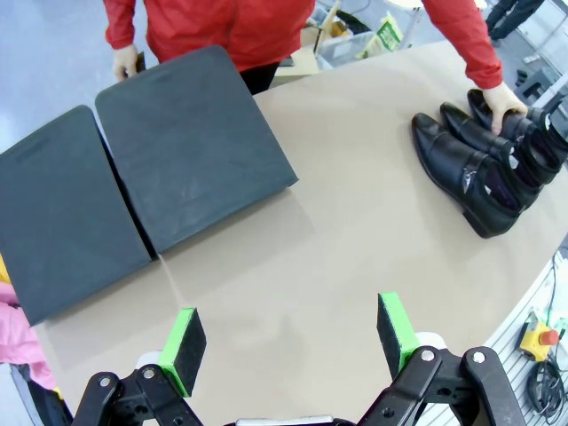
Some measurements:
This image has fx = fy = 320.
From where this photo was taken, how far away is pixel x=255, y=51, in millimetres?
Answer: 652 mm
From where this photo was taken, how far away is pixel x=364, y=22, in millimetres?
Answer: 2060 mm
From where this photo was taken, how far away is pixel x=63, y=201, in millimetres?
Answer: 361 mm
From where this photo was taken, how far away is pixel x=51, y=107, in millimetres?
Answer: 1532 mm
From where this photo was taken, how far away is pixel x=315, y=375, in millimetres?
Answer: 412 mm
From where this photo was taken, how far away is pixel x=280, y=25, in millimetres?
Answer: 586 mm
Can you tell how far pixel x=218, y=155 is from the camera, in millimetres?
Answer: 424 mm
